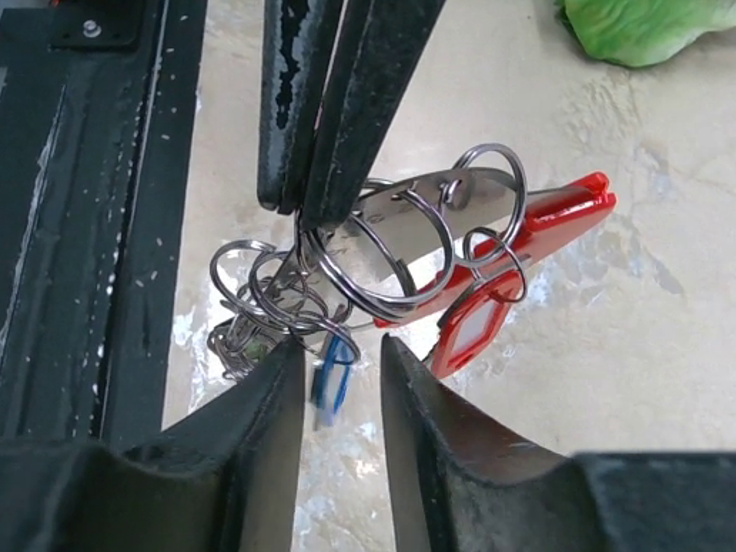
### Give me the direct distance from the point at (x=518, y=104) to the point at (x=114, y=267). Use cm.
approximately 32.3 cm

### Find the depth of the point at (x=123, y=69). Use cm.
approximately 44.0 cm

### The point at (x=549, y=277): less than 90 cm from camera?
yes

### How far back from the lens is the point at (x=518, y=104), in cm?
approximately 44.4 cm

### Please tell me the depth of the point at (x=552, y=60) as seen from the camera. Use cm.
approximately 46.5 cm

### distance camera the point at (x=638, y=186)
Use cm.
approximately 41.6 cm

